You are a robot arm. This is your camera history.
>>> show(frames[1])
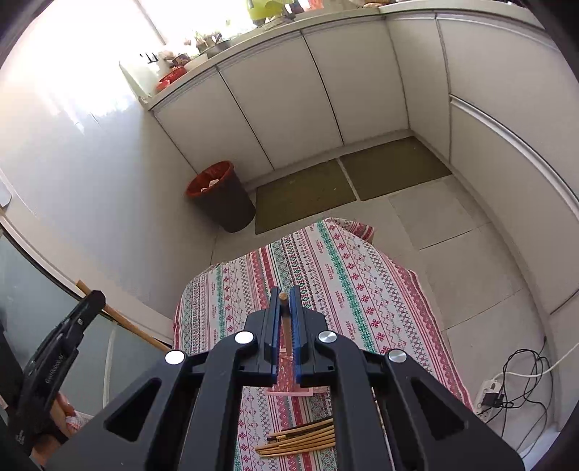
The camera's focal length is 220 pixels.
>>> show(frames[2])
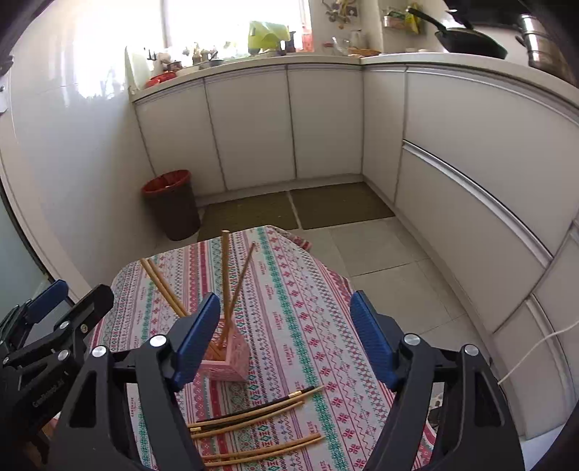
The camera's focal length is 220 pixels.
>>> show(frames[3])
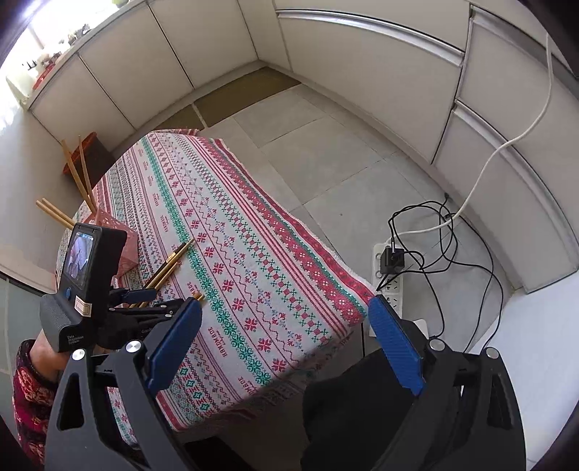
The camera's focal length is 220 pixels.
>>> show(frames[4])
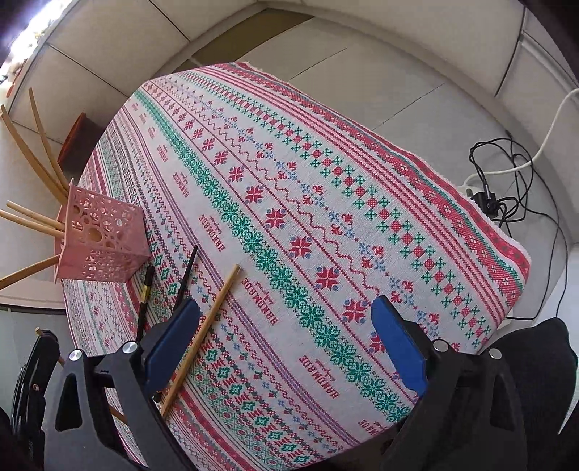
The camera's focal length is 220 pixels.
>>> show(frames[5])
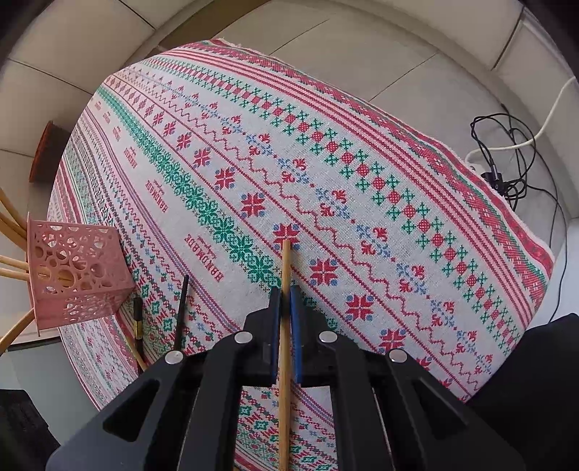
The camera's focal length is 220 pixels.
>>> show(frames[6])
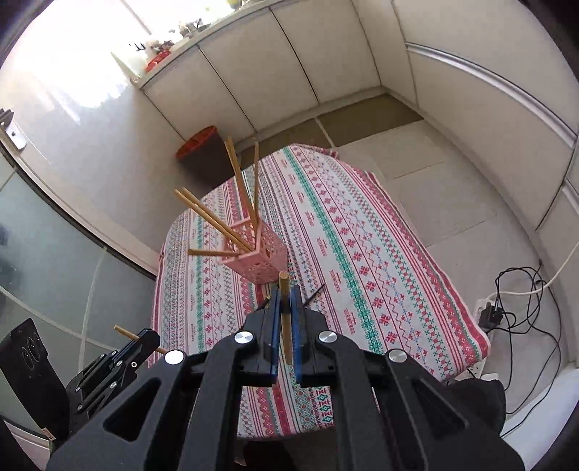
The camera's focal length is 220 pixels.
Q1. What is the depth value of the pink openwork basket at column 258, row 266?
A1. about 13.8in

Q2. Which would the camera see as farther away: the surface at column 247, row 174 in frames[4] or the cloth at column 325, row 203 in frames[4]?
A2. the surface at column 247, row 174 in frames[4]

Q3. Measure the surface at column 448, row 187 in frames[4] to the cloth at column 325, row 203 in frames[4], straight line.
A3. about 4.1in

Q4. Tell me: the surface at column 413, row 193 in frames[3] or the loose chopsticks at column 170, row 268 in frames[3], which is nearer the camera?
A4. the loose chopsticks at column 170, row 268 in frames[3]

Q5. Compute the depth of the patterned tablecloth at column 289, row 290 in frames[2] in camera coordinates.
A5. about 17.7in

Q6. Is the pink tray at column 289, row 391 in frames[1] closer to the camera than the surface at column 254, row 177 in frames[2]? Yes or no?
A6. yes

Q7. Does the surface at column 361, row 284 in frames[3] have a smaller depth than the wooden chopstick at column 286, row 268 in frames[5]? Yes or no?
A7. no

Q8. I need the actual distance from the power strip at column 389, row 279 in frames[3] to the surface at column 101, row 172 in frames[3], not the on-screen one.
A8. about 49.3in

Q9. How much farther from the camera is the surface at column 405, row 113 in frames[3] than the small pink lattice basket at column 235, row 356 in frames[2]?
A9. 6.9in

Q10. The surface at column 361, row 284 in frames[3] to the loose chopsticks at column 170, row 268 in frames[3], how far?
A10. about 10.3in

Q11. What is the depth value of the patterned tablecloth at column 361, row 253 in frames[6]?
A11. about 13.9in

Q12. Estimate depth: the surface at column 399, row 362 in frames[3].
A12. about 2.8in

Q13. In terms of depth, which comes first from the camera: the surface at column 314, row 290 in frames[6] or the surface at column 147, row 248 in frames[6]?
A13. the surface at column 314, row 290 in frames[6]

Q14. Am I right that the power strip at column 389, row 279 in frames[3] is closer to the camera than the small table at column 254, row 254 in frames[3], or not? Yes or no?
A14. no

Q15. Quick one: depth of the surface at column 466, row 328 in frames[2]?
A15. about 21.0in

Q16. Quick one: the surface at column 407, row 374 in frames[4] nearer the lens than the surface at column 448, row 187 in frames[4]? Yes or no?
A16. yes

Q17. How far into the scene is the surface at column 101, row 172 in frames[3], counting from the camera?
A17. about 30.8in

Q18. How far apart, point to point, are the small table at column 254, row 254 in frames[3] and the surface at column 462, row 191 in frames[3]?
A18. about 19.9in

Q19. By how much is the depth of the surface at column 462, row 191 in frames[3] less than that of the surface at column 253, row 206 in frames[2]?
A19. 32.1in

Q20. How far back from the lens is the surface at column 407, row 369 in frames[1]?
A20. about 2.2in

